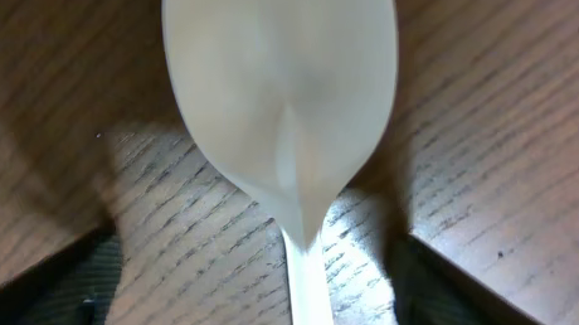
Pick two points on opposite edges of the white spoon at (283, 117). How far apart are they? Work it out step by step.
Real size ≈ 3.8 cm
Edge pixels: (184, 117), (388, 117)
Size in pixels = 388 - 184 = 204 px
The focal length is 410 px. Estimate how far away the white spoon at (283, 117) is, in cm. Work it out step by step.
Distance from the camera = focal length × real size / size in pixels = 410 × 3.8 / 204 = 7.6 cm
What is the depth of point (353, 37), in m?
0.072
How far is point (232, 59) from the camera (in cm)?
7.4
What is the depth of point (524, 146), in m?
0.083
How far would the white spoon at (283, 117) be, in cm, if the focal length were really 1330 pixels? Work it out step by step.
Distance from the camera = focal length × real size / size in pixels = 1330 × 3.8 / 204 = 24.8 cm
